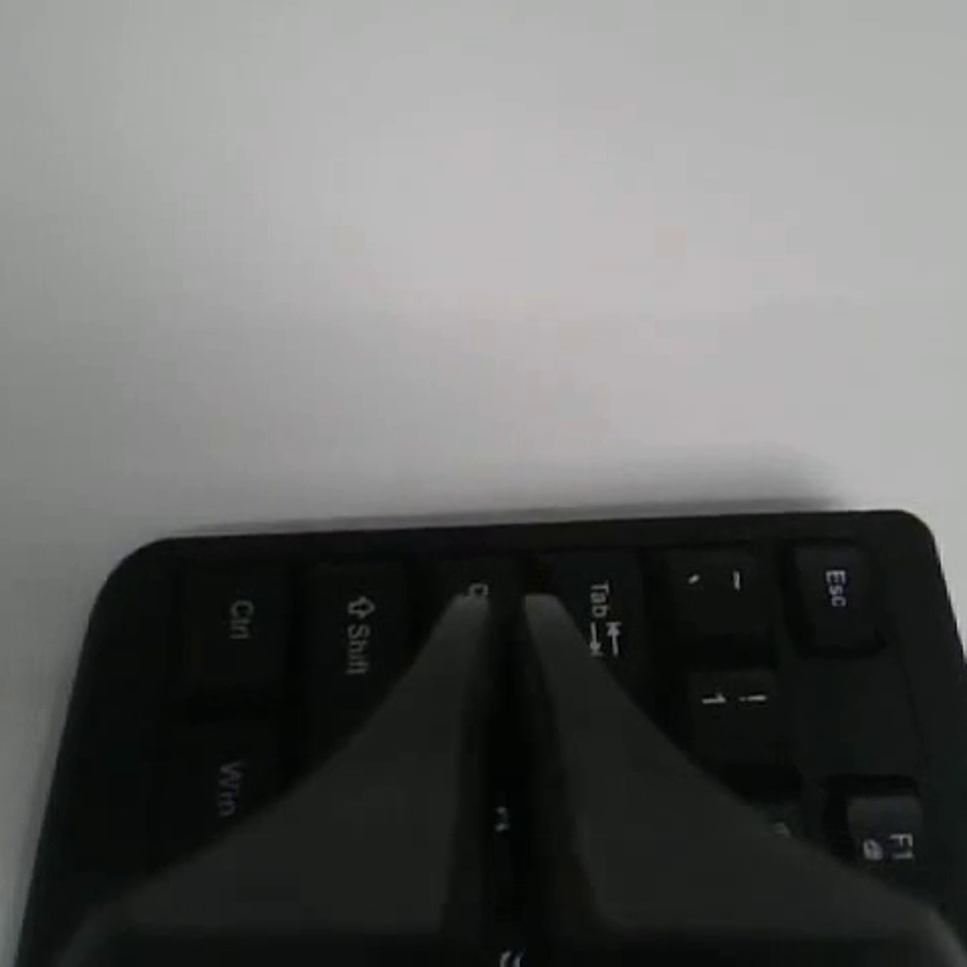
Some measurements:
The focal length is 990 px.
With the gripper as reference, the keyboard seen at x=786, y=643 sits to the right.
The along-axis distance from the fingertips to the keyboard works out to 0.03 meters.
